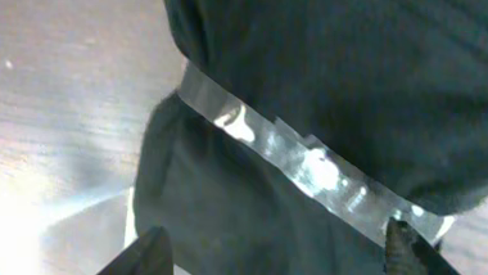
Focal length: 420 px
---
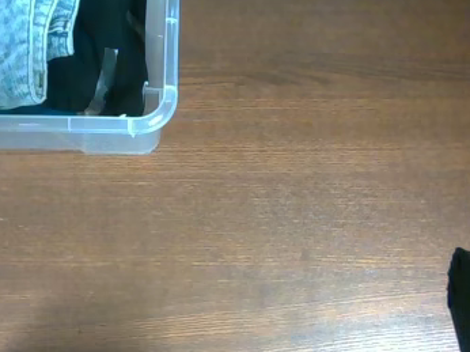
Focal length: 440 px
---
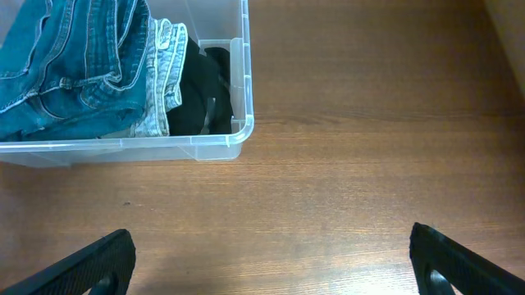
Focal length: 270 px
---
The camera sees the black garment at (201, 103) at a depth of 379 mm.
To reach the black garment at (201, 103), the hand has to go left.
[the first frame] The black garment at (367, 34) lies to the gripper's right.
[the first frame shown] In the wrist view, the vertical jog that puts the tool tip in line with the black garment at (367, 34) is 41 mm up.
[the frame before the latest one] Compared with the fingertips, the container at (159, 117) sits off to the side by 30 mm to the left.
